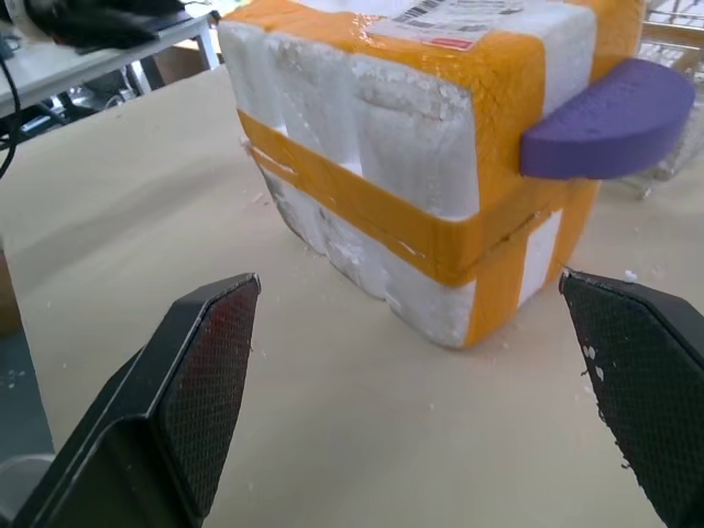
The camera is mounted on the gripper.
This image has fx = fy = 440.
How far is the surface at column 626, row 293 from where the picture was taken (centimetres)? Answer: Approx. 7.9 centimetres.
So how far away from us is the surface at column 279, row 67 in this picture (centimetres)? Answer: Approx. 25.7 centimetres.
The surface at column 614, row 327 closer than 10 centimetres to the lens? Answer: Yes.
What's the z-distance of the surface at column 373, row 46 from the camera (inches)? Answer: Approx. 7.7 inches.
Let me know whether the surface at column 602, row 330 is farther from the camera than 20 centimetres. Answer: No.
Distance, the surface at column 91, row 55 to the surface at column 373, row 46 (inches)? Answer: Approx. 48.8 inches.
